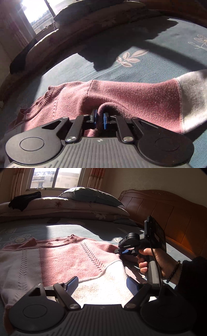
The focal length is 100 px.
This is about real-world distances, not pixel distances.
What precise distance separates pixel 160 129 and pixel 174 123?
7.5 cm

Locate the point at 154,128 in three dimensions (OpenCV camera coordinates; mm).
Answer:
(44, 32, 65)

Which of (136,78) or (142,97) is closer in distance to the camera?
(142,97)

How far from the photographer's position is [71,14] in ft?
1.680

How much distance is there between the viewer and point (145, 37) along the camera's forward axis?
331mm

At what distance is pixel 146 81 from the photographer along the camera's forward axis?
0.185m

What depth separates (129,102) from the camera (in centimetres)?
13.5

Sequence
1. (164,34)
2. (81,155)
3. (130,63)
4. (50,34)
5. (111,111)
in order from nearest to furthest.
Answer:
(81,155), (111,111), (130,63), (164,34), (50,34)

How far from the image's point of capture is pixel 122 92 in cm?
14.2

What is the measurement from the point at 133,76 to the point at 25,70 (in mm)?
862

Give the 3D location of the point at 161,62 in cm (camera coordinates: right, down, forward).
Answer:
(15.5, -6.8, 20.4)

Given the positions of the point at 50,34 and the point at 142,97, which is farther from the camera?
the point at 50,34

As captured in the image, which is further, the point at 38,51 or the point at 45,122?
the point at 38,51

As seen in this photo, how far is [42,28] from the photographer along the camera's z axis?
5.451ft

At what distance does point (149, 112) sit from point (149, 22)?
26.40 inches

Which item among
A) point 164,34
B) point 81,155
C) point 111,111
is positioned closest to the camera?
point 81,155

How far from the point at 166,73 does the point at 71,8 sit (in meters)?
0.716

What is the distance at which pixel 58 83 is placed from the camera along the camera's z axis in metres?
0.328

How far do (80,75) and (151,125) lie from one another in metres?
0.270

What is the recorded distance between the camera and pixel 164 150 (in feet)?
0.127

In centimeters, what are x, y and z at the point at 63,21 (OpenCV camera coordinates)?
(-26.6, -48.5, 53.0)

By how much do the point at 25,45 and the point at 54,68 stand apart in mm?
2064

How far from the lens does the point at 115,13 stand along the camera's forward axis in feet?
2.014
